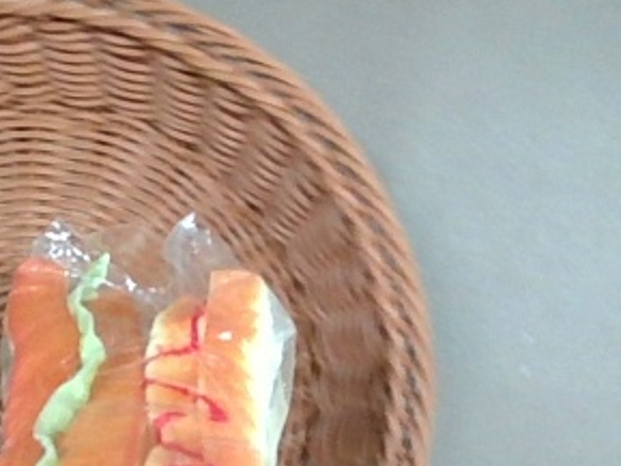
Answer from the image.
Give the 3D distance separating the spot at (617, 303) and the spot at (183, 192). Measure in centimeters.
The spot at (183, 192) lies at a distance from the spot at (617, 303) of about 18.7 cm.

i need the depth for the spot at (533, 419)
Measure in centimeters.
The z-distance from the camera to the spot at (533, 419) is 36.1 cm.

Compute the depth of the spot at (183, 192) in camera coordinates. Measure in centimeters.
In this image, the depth of the spot at (183, 192) is roughly 32.4 cm.

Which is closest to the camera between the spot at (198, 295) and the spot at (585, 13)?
Between the spot at (198, 295) and the spot at (585, 13), the one closer to the camera is the spot at (198, 295).

